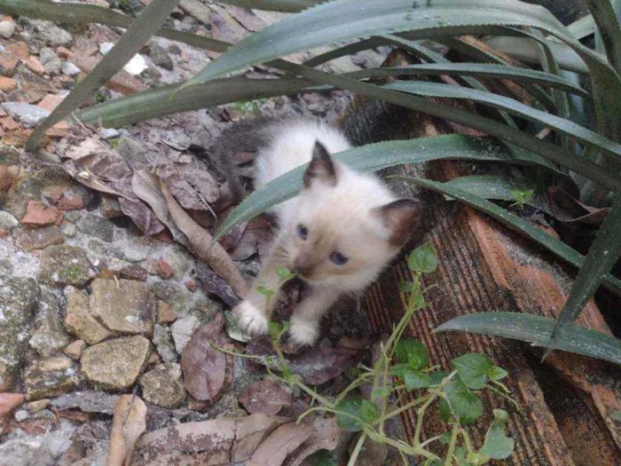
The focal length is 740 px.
200 mm: is the kitten at [324, 225] wider than that? No
narrower than 70 mm, the stone at [116, 362]? Yes
From this vantage point, how far off is the kitten at [324, 225]? Roughly is fine. Tell me briefly. About 488 mm.
Please tell me the depth of the stone at [116, 362] as seen from the camera. Roughly is fine. Tell me briefly. Its depth is about 432 mm.
Give the depth of the long green leaf at [371, 163] relative to the camera. Roughly is fine. Tell me briefly. Approximately 480 mm.
